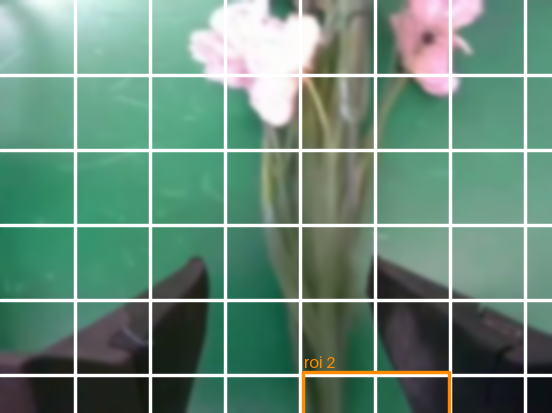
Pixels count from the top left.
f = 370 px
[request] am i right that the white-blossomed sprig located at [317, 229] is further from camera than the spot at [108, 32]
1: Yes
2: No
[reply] 2: No
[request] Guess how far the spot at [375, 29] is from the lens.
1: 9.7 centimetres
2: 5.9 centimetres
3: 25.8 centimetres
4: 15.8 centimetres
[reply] 4: 15.8 centimetres
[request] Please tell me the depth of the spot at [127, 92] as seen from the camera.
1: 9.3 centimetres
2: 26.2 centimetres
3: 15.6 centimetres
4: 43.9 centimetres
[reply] 3: 15.6 centimetres
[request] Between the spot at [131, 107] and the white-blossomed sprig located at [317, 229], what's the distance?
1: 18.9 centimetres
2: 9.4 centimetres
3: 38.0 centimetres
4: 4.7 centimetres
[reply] 2: 9.4 centimetres
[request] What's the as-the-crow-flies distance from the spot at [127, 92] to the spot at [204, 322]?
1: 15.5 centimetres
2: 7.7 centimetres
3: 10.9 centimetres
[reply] 3: 10.9 centimetres
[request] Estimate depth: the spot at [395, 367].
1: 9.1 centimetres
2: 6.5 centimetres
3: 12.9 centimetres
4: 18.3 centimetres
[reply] 1: 9.1 centimetres
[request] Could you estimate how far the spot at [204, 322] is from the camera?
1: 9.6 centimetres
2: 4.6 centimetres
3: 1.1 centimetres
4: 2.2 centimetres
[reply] 1: 9.6 centimetres
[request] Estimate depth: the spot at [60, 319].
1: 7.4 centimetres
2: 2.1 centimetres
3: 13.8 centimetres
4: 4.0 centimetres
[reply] 3: 13.8 centimetres
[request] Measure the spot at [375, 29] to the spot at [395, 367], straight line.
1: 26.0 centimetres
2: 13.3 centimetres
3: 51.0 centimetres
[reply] 2: 13.3 centimetres
